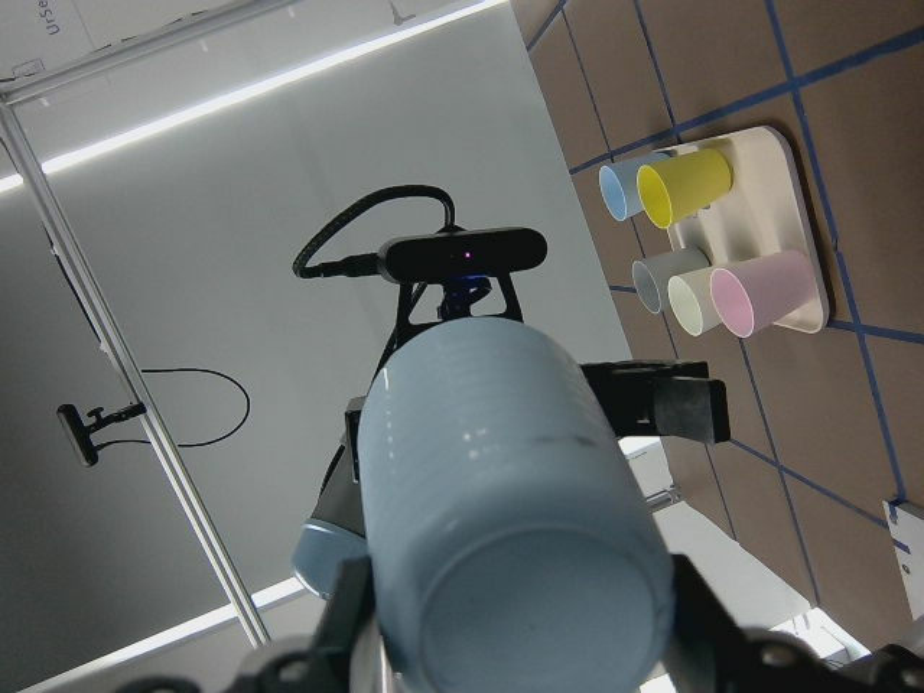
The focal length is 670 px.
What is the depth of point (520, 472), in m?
0.13
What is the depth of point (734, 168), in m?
0.75
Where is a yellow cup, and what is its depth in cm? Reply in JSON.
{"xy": [679, 186], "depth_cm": 75.6}
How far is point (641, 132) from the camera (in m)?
0.94
